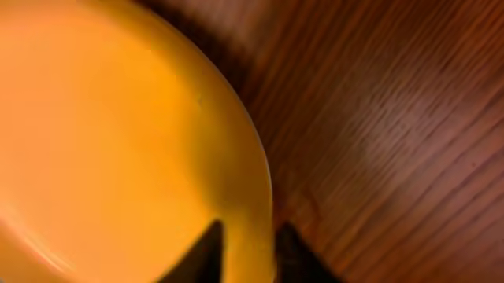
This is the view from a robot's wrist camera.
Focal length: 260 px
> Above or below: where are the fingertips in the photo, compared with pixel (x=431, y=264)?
Above.
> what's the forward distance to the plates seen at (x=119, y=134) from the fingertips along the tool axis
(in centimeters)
3.9 centimeters.
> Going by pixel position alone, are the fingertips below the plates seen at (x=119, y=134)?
Yes.
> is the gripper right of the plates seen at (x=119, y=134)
Yes.
